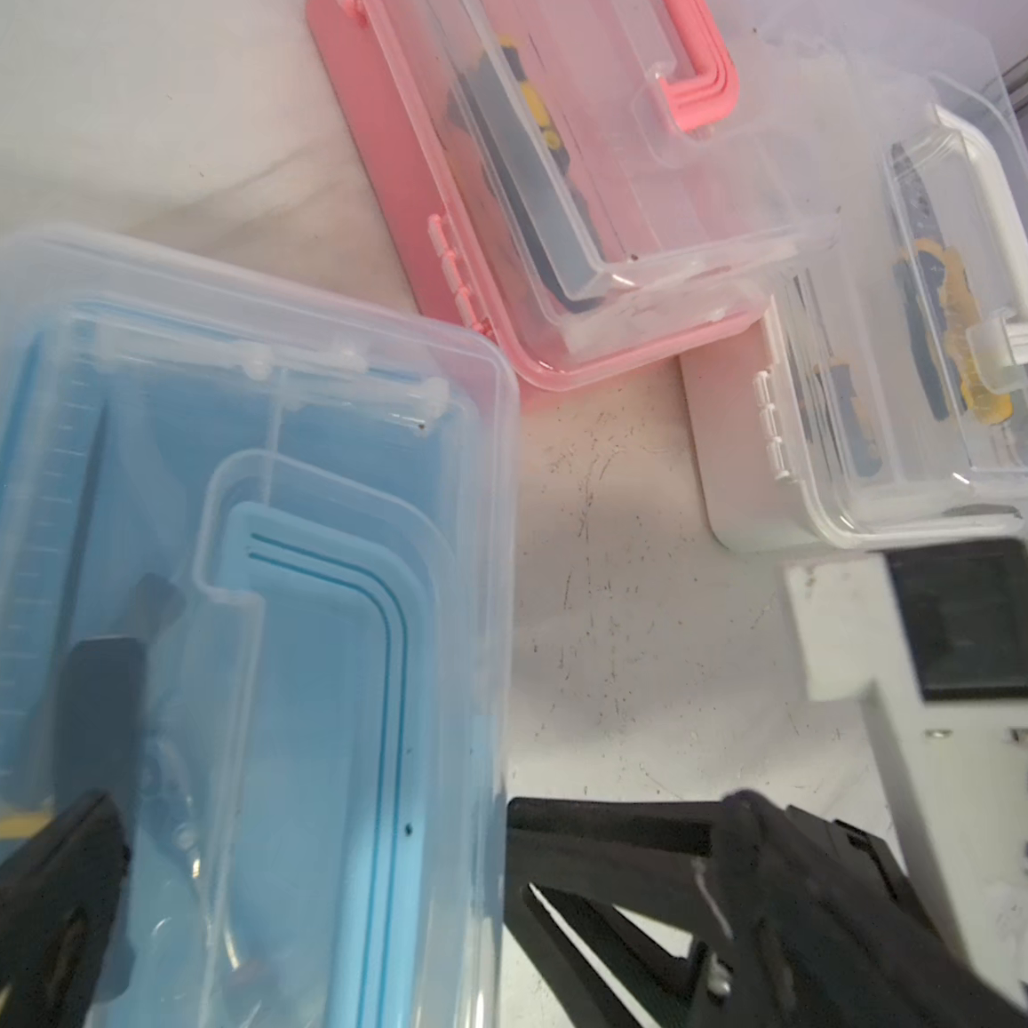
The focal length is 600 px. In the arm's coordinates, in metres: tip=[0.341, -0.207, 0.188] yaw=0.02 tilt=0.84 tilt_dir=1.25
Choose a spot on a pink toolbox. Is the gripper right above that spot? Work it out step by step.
Pink toolbox: pixel (586, 152)
Spot straight below the gripper: (288, 745)
Gap right in the image ≈ 0.088 m
Gap up in the image ≈ 0.210 m
Image right, in the arm's axes = (cos(yaw), sin(yaw)) = (cos(0.02), sin(0.02)) = (1.000, 0.020)
Image up, in the arm's axes = (-sin(yaw), cos(yaw)) = (-0.020, 1.000)
Move = gap right × image right + gap up × image up = 0.088 × (1.000, 0.020) + 0.210 × (-0.020, 1.000) = (0.084, 0.212) m
New position = tip + move = (0.341, -0.207) + (0.084, 0.212) = (0.425, 0.005) m
Length of the move = √(0.084² + 0.212²) = 0.228 m
Lined up (within 0.02 m)? 0.228 ≥ 0.02, so no
